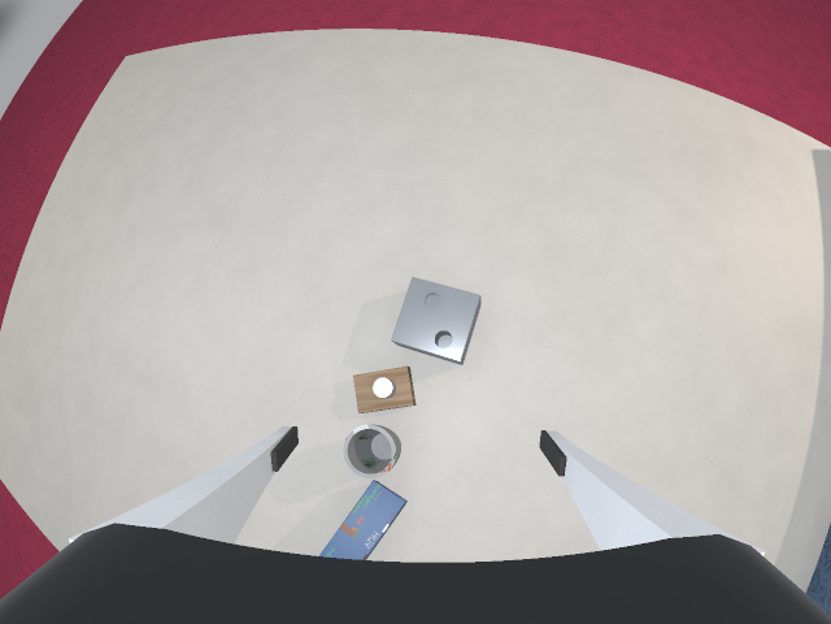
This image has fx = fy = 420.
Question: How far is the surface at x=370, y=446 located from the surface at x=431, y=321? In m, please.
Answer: 0.152 metres.

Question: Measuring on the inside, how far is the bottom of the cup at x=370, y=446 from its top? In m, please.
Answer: 0.058 metres.

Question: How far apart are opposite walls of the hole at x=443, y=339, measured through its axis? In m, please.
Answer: 0.018 metres.

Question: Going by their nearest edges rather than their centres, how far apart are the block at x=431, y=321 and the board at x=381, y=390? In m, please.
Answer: 0.019 metres.

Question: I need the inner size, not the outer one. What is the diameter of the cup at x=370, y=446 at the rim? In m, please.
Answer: 0.044 metres.

